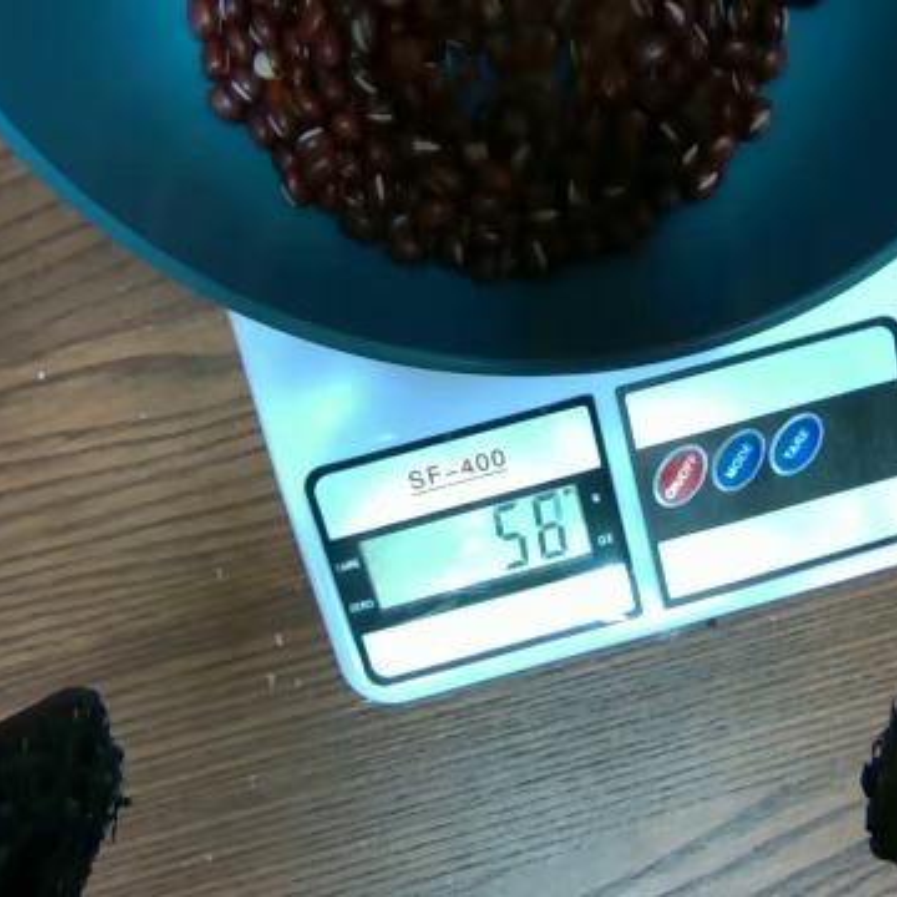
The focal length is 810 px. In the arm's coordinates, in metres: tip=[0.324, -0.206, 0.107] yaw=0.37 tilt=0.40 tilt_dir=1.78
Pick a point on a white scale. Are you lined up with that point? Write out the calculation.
White scale: pixel (541, 519)
Where the gripper would land: (483, 568)
Offset right in the image ~ 0.014 m
Offset up in the image ~ 0.012 m
Image right, in the arm's axes = (cos(yaw), sin(yaw)) = (cos(0.37), sin(0.37)) = (0.932, 0.362)
Image up, in the arm's axes = (-sin(yaw), cos(yaw)) = (-0.362, 0.932)
Move = offset right * image right + offset up * image up = 0.014 * (0.932, 0.362) + 0.012 * (-0.362, 0.932) = (0.009, 0.016) m
New position = tip + move = (0.324, -0.206) + (0.009, 0.016) = (0.333, -0.190) m
Distance to move = sqrt(0.009**2 + 0.016**2) = 0.018 m
Lined up (within 0.02 m)? 0.018 < 0.02, so yes
